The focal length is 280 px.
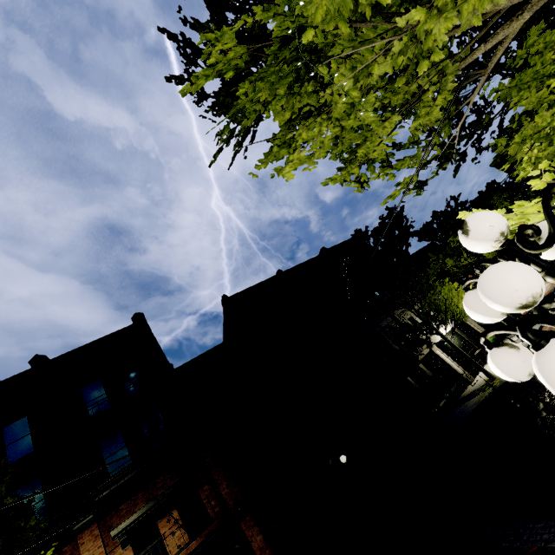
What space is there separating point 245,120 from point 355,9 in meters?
2.10

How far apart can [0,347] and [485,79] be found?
112m

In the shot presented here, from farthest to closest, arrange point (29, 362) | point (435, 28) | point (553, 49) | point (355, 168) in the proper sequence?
1. point (29, 362)
2. point (355, 168)
3. point (553, 49)
4. point (435, 28)

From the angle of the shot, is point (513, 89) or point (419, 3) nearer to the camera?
point (419, 3)

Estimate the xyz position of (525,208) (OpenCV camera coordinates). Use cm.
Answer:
(248, -69, 279)

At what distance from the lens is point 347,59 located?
2.82 m

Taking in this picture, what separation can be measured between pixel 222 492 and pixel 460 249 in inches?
878

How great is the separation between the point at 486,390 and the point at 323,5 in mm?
17669

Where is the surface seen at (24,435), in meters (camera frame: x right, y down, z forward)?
(-11.64, 7.29, 12.78)

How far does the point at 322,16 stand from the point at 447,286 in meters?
18.2

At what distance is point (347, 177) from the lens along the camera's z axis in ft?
16.2

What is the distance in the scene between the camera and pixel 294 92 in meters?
3.00

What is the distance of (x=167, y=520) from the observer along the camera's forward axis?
449 inches

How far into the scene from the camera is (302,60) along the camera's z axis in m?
2.70

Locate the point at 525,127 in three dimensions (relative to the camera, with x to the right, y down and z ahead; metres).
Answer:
(6.59, -3.99, 7.36)

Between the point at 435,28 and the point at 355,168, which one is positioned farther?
the point at 355,168

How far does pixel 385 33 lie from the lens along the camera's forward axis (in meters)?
2.34

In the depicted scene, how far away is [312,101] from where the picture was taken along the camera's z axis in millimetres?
3201

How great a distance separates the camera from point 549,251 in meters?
1.67

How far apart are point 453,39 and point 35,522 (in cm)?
1449

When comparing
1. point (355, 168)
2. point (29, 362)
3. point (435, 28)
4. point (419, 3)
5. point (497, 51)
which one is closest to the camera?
point (435, 28)

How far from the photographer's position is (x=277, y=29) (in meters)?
2.54

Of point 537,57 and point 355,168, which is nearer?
point 537,57
